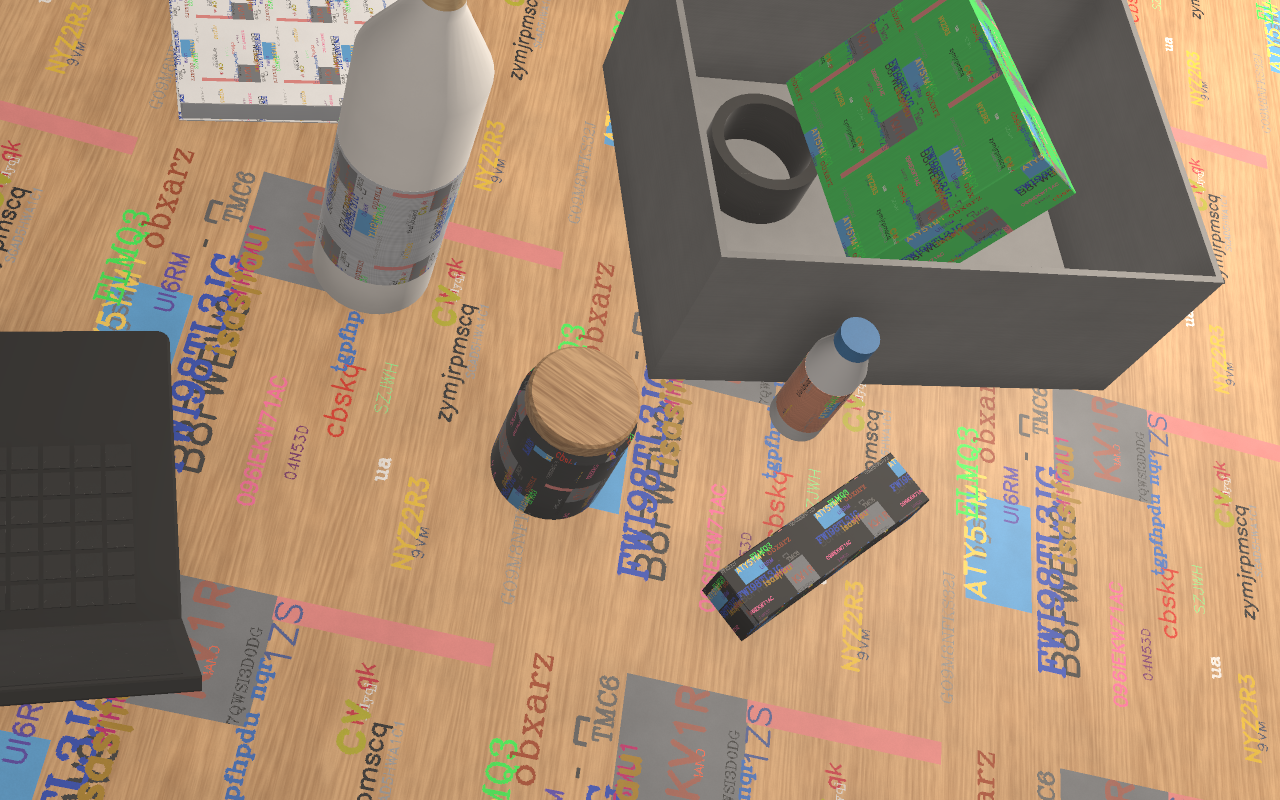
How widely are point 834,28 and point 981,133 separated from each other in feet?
0.739

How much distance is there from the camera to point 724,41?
4.291 ft

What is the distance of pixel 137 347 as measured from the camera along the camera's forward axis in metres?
1.069

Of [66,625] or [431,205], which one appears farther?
[431,205]

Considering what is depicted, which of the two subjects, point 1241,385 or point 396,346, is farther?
point 1241,385

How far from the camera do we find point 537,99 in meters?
1.287

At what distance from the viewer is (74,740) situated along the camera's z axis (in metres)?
0.949

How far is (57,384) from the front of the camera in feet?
3.412

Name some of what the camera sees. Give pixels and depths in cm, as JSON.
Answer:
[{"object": "jar", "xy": [565, 432], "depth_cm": 101.4}, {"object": "box", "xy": [814, 546], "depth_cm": 111.8}]

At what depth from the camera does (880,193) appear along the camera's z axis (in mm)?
1176

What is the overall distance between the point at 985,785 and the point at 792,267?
15.36 inches

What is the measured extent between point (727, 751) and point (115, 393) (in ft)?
1.562

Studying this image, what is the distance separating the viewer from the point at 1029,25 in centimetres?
134.0

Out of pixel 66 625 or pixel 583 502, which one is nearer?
pixel 66 625

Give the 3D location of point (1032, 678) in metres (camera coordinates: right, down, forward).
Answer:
(0.290, 0.206, 1.161)

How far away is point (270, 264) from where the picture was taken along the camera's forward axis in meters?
1.143

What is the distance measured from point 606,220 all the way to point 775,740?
42.9cm

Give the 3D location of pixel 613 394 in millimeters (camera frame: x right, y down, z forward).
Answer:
(-18, -4, 1038)
